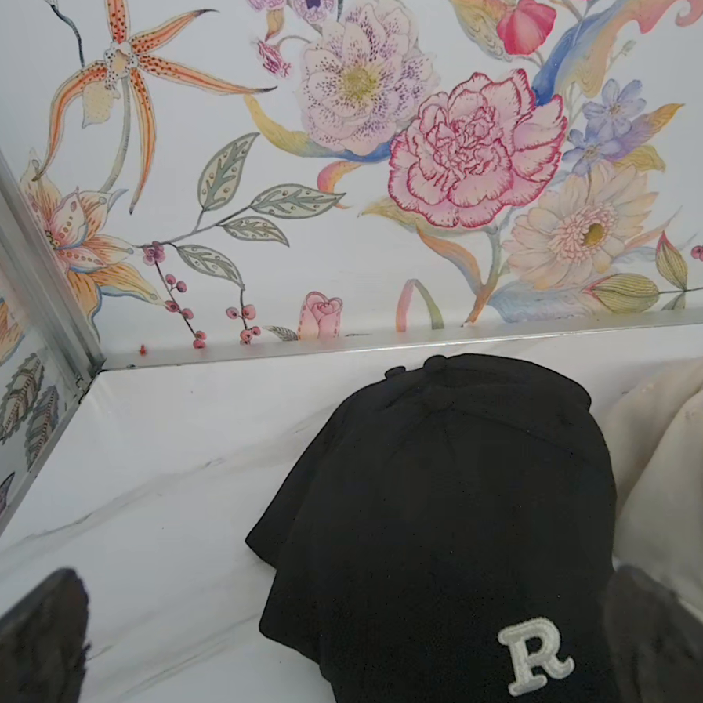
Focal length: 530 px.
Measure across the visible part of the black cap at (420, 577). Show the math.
Real size ≈ 17.3 cm
Opposite edges: (271, 590), (610, 562)
Size in pixels = √((610 - 271)² + (590 - 562)²) = 340 px
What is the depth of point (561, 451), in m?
0.26
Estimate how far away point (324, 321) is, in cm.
57.1
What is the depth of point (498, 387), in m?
0.29
